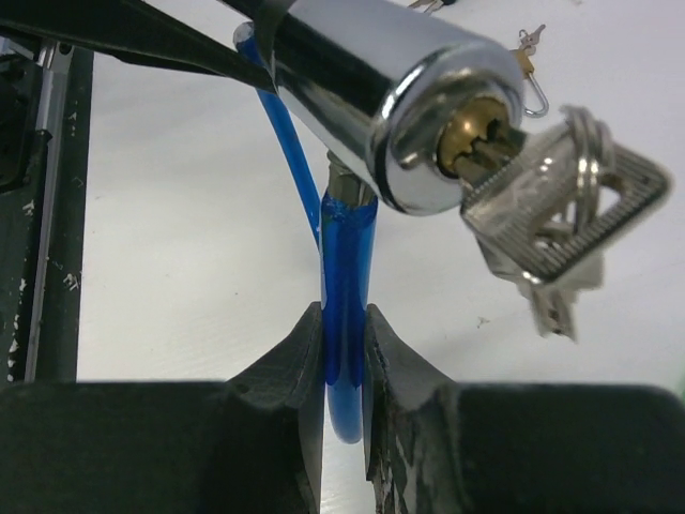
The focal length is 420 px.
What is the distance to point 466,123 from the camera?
0.063 m

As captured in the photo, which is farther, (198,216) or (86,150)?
(86,150)

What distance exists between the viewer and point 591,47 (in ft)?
1.241

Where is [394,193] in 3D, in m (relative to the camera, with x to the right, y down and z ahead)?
(0.008, -0.011, 0.068)

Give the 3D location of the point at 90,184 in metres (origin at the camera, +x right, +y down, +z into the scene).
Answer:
(-0.221, -0.067, 0.359)

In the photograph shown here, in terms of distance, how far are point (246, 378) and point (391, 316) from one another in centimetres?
19.7

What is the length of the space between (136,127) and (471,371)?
1.177 feet

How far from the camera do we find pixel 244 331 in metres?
0.278

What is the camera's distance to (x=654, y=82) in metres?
0.349

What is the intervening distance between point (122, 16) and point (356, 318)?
10.1cm

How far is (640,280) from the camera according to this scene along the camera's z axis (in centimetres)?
26.7

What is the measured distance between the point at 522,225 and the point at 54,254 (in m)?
0.379

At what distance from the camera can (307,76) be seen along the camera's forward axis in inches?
2.82

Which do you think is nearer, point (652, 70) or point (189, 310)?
point (189, 310)

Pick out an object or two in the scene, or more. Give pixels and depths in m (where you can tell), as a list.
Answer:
- ring [588,170]
- shiny lock barrel [363,86]: 0.062 m
- blue cable [347,257]
- spare key [551,295]

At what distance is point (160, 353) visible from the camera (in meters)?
0.277

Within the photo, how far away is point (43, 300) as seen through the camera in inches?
12.33

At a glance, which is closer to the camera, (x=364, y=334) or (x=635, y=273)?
(x=364, y=334)
